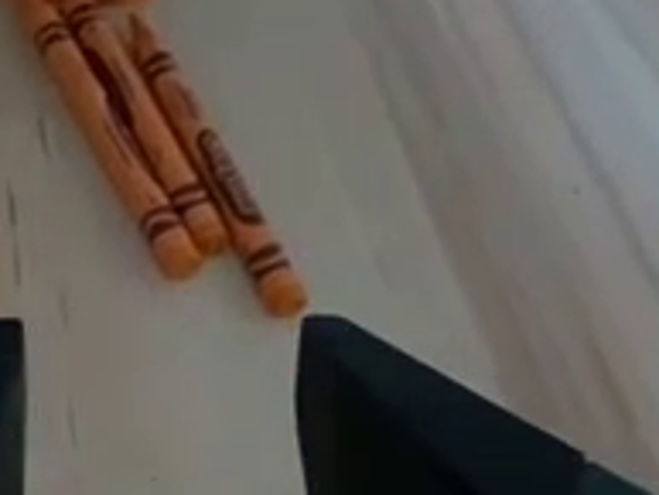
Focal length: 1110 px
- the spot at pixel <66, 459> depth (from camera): 217 millimeters
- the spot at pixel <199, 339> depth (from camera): 243 millimeters
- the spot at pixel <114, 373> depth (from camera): 231 millimeters
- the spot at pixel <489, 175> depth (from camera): 298 millimeters
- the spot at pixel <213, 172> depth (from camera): 261 millimeters
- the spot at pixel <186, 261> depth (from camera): 247 millimeters
